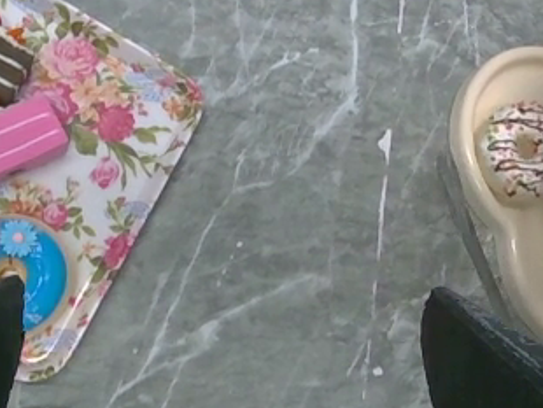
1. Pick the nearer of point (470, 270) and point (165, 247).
point (165, 247)
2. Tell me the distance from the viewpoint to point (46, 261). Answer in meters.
about 0.374 meters
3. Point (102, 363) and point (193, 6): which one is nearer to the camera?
point (102, 363)
